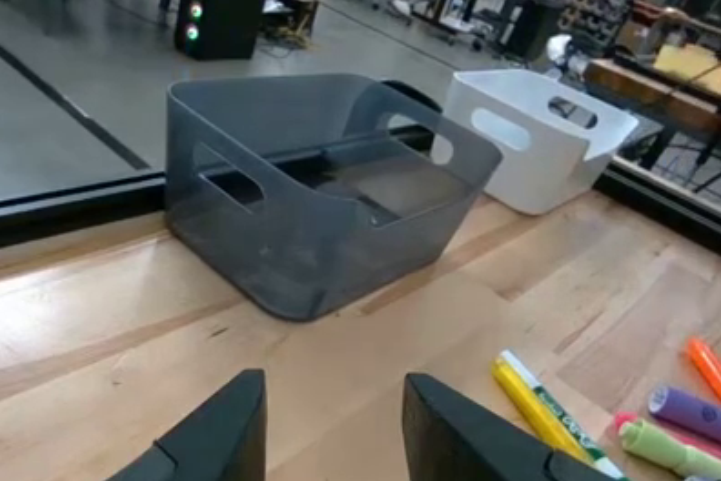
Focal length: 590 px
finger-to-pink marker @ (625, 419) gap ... 11.2 in
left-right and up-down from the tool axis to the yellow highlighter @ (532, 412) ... right 4.6 in, down 4.2 in
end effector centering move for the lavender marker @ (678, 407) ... right 8.3 in, down 4.6 in
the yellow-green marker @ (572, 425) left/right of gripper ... right
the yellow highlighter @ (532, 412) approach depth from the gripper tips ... 6.8 in
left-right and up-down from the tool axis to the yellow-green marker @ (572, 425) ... right 5.3 in, down 4.3 in
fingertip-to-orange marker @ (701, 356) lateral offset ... right 10.5 in
